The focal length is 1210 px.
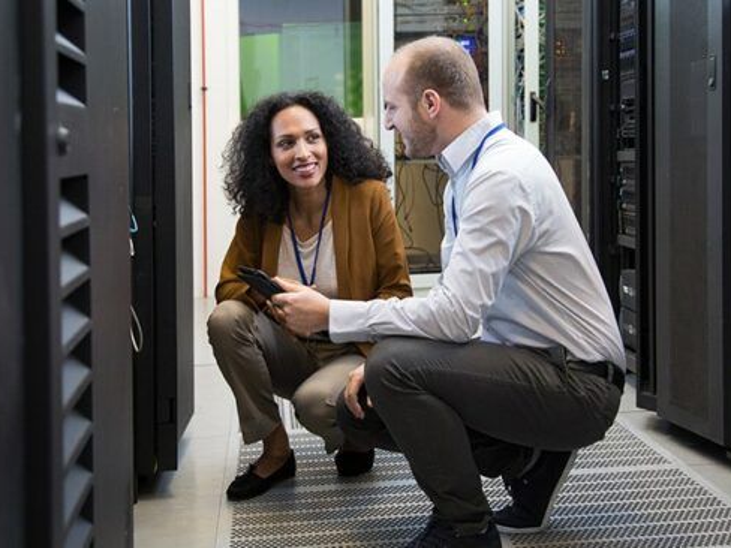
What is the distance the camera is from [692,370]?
340 centimetres

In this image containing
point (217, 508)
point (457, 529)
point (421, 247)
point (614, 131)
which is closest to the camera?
point (457, 529)

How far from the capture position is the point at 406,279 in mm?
3059

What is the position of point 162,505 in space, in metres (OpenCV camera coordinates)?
(-0.50, 0.57, 3.00)

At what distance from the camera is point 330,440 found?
291 centimetres

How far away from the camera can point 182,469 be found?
11.0ft

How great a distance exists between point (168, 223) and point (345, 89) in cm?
464

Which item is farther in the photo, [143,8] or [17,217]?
[143,8]

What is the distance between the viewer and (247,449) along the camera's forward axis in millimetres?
3575

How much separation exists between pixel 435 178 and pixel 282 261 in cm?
470

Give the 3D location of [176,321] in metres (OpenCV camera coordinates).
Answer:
(-0.47, 0.12, 3.05)

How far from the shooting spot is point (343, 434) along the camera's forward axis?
2.86 metres

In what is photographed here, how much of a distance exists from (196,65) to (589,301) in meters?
5.06

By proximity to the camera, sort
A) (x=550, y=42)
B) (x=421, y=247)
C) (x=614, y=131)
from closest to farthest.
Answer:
1. (x=614, y=131)
2. (x=550, y=42)
3. (x=421, y=247)

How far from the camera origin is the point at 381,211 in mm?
3063

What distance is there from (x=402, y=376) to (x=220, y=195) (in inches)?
198

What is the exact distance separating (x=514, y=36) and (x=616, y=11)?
2562 millimetres

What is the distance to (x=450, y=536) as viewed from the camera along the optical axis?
2479 mm

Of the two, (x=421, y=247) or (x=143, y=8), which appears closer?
(x=143, y=8)

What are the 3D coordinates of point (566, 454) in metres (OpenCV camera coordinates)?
(0.45, 0.40, 2.67)

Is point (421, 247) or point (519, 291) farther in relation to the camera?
point (421, 247)

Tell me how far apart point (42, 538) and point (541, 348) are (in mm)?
1909

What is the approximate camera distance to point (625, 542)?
263 centimetres
